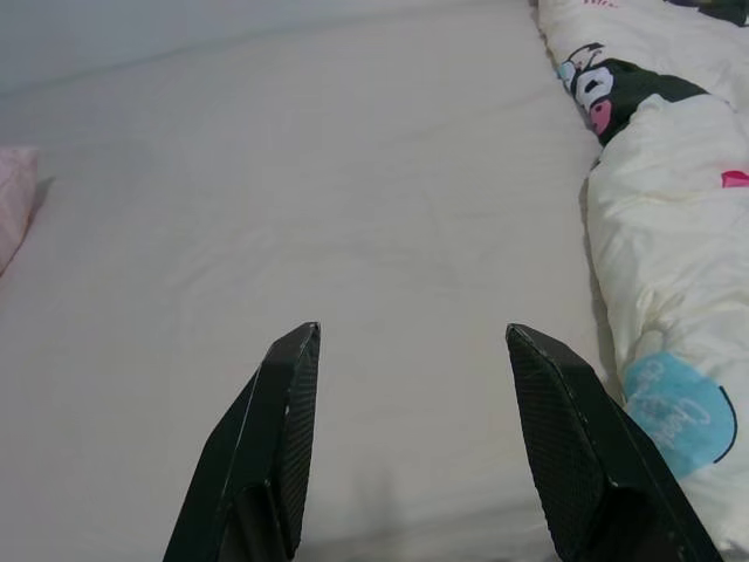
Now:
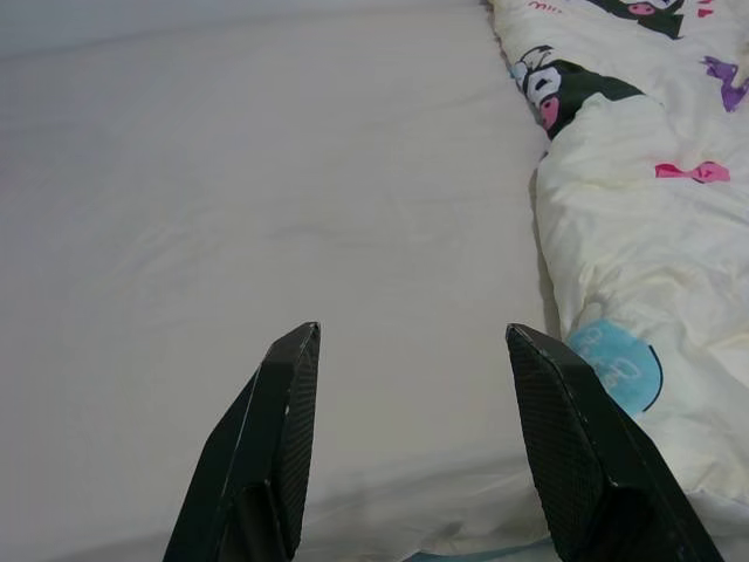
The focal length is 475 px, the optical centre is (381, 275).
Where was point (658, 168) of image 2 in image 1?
[725, 176]
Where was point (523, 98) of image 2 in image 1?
[571, 101]
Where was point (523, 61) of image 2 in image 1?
[571, 61]
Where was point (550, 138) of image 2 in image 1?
[602, 145]
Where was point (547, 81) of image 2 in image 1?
[597, 82]
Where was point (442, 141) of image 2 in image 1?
[486, 150]
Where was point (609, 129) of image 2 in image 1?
[667, 134]
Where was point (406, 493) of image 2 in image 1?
[451, 530]
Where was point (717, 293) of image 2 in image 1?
out of view
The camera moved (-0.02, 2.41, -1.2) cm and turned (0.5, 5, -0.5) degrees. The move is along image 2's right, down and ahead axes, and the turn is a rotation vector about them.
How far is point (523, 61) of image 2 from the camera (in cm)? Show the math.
Match in image 1: (571, 61)
Lens distortion: small
Corrected for the turn = (571, 61) rotated by (-0.5, -5, 0.5) degrees = (526, 74)
Disparity in y = 74 - 61 = 13 px
Pixels from centre = 74 - 275 = -201 px
Depth = (focal length * move down - pixels from centre * move ahead) / disparity = (475 * 2.41 - (-201) * (-1.2)) / 13 = (1144.75 - 241.2) / 13 = 903.55 / 13 = 69.5 cm
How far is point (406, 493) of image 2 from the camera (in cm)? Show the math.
Match in image 1: (451, 530)
Lens distortion: small
Corrected for the turn = (451, 530) rotated by (-0.5, -5, 0.5) degrees = (407, 534)
Disparity in y = 534 - 493 = 41 px
Pixels from centre = 534 - 275 = 259 px
Depth = (focal length * move down - pixels from centre * move ahead) / disparity = (475 * 2.41 - 259 * (-1.2)) / 41 = (1144.75 - (-310.8)) / 41 = 1455.55 / 41 = 35.5 cm
